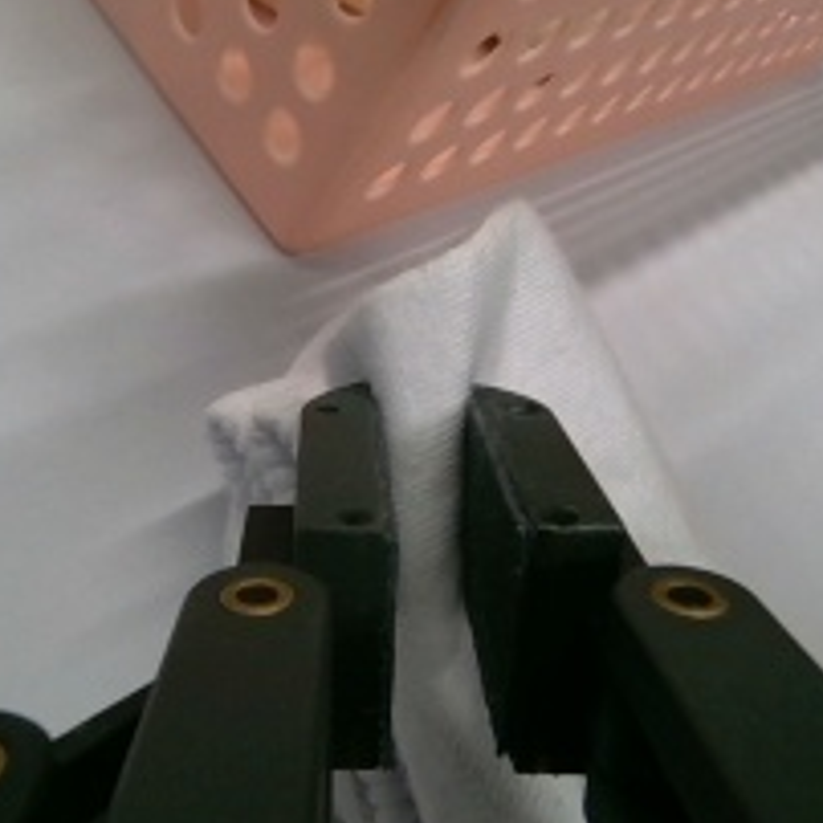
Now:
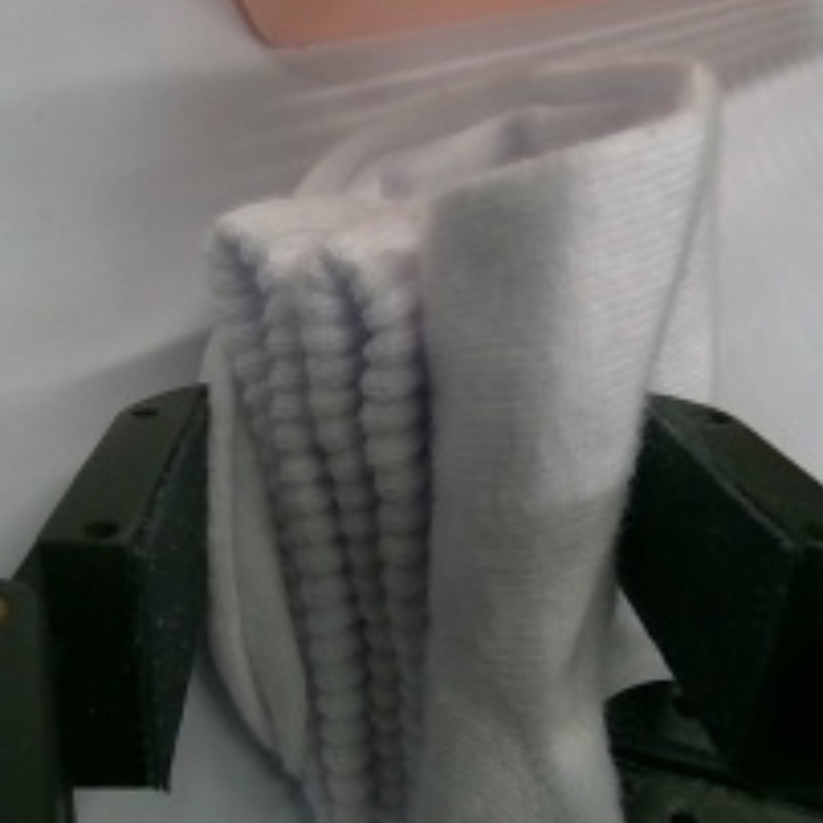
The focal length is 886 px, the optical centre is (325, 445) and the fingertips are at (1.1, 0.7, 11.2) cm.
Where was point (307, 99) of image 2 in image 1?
[327, 288]
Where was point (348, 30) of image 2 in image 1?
[352, 229]
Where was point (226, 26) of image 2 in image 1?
[256, 245]
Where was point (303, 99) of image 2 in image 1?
[323, 289]
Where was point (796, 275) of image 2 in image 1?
out of view
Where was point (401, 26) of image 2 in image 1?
[401, 215]
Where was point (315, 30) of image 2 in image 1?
[321, 236]
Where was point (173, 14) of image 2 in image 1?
[212, 244]
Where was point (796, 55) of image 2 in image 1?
out of view
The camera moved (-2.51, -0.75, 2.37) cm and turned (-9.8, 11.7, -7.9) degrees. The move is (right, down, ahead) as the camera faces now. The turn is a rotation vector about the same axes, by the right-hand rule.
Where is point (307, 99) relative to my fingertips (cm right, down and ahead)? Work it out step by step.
In image 1: (327, 288)
Lens distortion: small
With the camera's turn undone = (327, 288) rotated by (9.8, -11.7, 7.9) degrees = (174, 109)
Parallax in x = 174 - 307 = -133 px
Pixels from centre = 174 - 325 = -151 px
Depth = (focal length · move right - pixels from centre · move ahead) / parallax = (886 · (-2.51) - (-151) · 2.37) / (-133) = (-2223.86 - (-357.87)) / (-133) = -1865.99 / (-133) = 14.0 cm
Right of the camera = (x - centre x) · depth / focal length = (307 - 325) · 14.0 / 886 = -0.3 cm
Down from the camera = (y - centre y) · depth / focal length = (99 - 445) · 14.0 / 886 = -5.5 cm
Offset = (right, down, depth) - fingertips = (-0.3, -5.5, 14.0) - (1.1, 0.7, 11.2) = (-1.4, -6.2, 2.8) cm
Between the fingers? no
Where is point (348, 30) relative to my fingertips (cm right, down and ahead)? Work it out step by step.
In image 1: (352, 229)
Lens distortion: small
With the camera's turn undone = (352, 229) rotated by (9.8, -11.7, 7.9) degrees = (209, 49)
Parallax in x = 209 - 348 = -139 px
Pixels from centre = 209 - 325 = -116 px
Depth = (focal length · move right - pixels from centre · move ahead) / parallax = (886 · (-2.51) - (-116) · 2.37) / (-139) = (-2223.86 - (-274.92)) / (-139) = -1948.94 / (-139) = 14.0 cm
Right of the camera = (x - centre x) · depth / focal length = (348 - 325) · 14.0 / 886 = 0.4 cm
Down from the camera = (y - centre y) · depth / focal length = (30 - 445) · 14.0 / 886 = -6.6 cm
Offset = (right, down, depth) - fingertips = (0.4, -6.6, 14.0) - (1.1, 0.7, 11.2) = (-0.7, -7.3, 2.8) cm
Between the fingers? no
